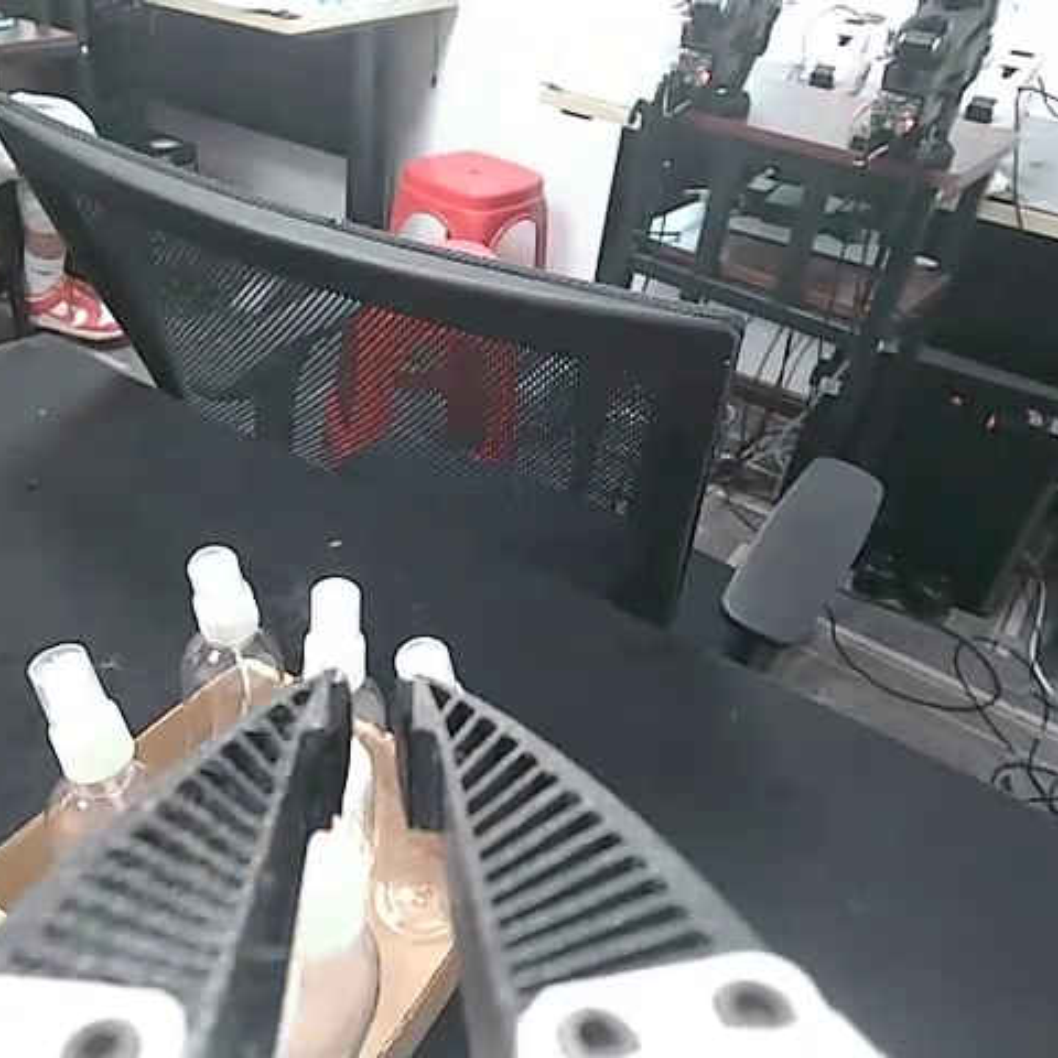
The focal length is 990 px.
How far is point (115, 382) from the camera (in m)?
0.691
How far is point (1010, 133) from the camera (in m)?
1.146
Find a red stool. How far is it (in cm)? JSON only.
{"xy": [470, 210], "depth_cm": 179.6}
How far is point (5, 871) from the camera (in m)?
0.353
